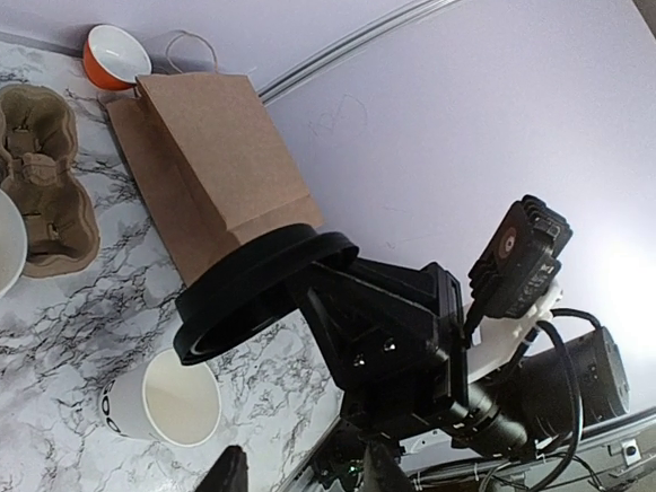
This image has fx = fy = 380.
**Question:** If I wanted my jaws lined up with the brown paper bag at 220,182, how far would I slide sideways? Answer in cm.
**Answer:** left by 10.5 cm

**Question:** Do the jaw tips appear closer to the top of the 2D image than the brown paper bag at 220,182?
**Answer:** no

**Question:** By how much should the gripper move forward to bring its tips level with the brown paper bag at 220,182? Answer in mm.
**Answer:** 406 mm

